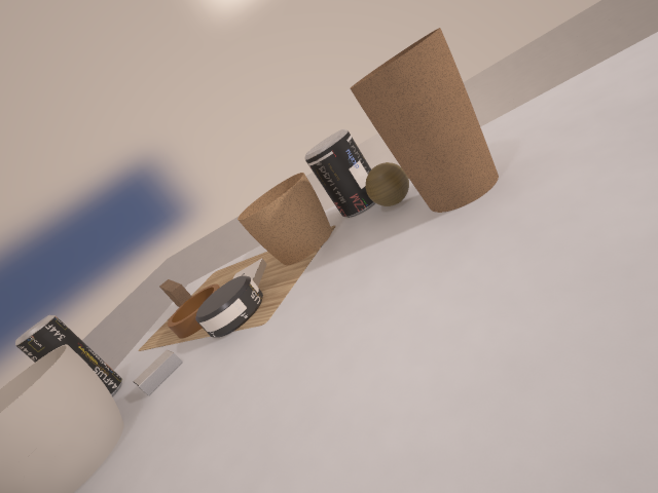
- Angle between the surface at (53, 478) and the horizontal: 74°
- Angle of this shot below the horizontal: 19°
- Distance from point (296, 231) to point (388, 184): 136 millimetres
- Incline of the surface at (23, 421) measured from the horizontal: 88°
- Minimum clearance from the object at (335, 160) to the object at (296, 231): 13 millimetres
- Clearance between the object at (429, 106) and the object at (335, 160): 106 millimetres
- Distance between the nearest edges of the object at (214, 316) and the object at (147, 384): 44 millimetres
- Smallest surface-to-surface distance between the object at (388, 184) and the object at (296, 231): 72 millimetres
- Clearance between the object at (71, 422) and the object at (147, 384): 28 millimetres
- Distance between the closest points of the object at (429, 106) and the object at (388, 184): 34 millimetres
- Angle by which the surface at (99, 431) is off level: 74°
